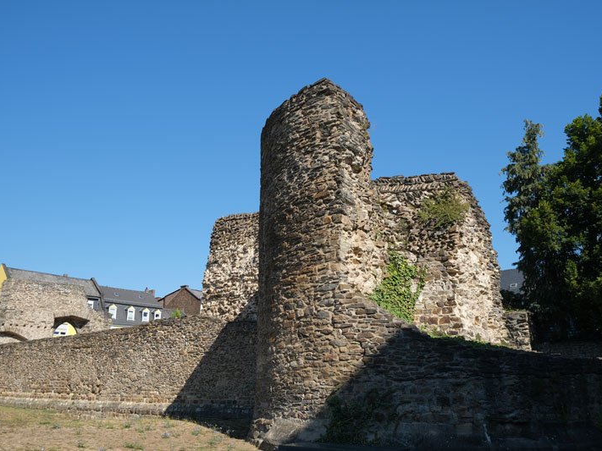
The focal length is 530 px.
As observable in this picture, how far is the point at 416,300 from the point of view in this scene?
11.6m

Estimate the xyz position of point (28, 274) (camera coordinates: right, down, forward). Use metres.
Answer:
(-20.47, 3.69, 39.29)

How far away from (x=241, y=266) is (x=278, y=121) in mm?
7985

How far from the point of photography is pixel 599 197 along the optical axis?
2015 cm

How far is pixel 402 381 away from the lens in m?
8.71

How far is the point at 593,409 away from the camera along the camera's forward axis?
27.7ft

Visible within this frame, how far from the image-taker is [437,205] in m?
12.3

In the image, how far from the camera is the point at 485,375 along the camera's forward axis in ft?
27.0

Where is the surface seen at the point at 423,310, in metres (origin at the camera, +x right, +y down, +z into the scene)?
(2.69, 1.86, 11.57)

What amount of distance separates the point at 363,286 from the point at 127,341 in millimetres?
11547

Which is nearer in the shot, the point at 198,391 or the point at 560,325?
the point at 198,391

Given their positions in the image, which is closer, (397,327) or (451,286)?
(397,327)

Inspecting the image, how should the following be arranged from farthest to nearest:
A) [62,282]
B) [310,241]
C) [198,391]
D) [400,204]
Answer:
[62,282] > [198,391] > [400,204] > [310,241]

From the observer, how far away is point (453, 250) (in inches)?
469

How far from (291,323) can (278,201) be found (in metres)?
2.69

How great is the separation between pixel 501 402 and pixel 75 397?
17.0 metres

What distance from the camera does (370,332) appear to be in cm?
926

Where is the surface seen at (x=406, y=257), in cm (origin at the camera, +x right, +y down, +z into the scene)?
(239, 73, 1192)

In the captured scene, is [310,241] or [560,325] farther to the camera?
[560,325]

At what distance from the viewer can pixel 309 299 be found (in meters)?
10.0

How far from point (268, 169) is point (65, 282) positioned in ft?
120

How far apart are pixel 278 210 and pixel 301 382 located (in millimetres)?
3642

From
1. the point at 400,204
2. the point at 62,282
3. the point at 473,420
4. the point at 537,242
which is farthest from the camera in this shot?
the point at 62,282
